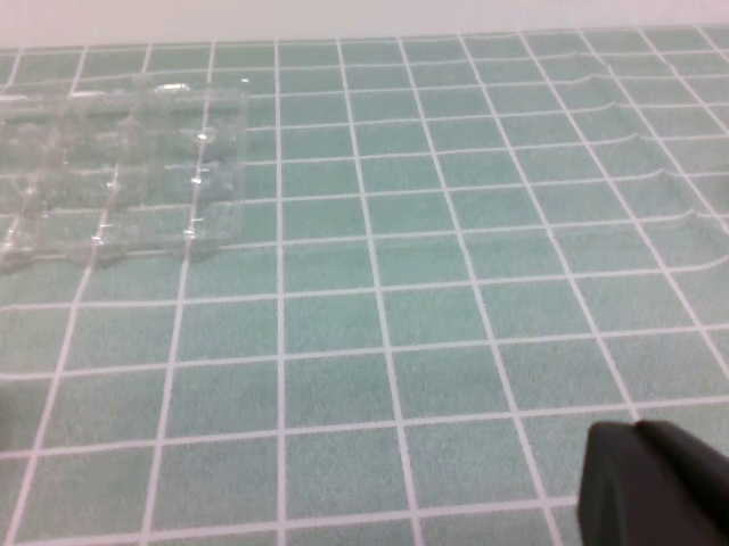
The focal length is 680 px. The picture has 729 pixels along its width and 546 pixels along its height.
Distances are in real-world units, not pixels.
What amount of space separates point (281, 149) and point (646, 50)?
0.280 metres

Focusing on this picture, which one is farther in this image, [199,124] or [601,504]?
[199,124]

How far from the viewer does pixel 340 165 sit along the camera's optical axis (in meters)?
0.398

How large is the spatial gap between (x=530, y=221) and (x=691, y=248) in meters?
0.080

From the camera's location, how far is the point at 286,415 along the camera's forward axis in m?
0.274

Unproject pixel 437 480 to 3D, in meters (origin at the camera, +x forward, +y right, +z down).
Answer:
(0.254, 0.031, 0.074)

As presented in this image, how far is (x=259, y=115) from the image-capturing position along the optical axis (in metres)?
0.434

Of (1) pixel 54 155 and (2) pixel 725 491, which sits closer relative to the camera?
(2) pixel 725 491

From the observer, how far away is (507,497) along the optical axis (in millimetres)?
249

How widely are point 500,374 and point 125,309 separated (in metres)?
0.170

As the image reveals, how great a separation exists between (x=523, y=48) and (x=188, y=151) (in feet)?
0.837

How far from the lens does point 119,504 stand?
0.810ft

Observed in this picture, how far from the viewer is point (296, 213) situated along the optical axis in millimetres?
367

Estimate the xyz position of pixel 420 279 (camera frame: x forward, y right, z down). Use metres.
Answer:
(0.331, 0.032, -0.001)

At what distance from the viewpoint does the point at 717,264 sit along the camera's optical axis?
34.1cm

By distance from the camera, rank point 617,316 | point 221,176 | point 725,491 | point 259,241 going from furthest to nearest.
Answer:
1. point 221,176
2. point 259,241
3. point 617,316
4. point 725,491

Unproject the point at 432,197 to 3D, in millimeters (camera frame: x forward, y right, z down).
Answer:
(377, 43, -46)

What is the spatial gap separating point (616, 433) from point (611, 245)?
0.858ft

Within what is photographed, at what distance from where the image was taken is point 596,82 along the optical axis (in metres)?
0.465

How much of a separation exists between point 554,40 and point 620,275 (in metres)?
0.246

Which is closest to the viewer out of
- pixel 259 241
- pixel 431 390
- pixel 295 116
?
pixel 431 390

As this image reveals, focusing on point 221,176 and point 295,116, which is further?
point 295,116

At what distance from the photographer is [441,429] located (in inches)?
10.63
